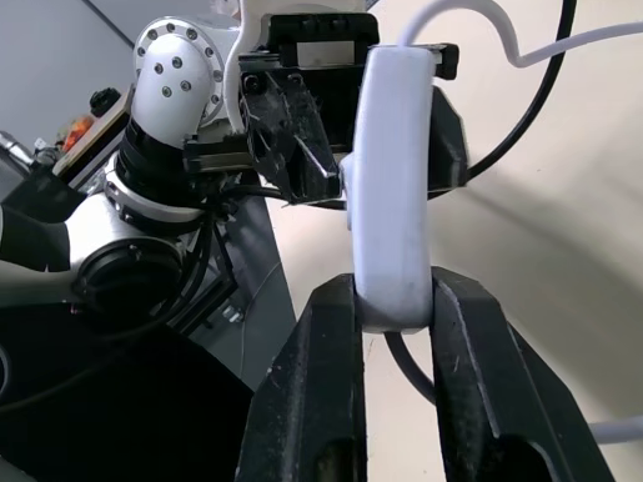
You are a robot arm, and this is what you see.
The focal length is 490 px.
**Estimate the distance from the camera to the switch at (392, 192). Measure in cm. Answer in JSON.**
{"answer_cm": 8.8}

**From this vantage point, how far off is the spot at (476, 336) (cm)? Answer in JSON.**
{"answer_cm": 6.9}

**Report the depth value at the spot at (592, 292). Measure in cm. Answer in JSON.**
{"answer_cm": 22.2}

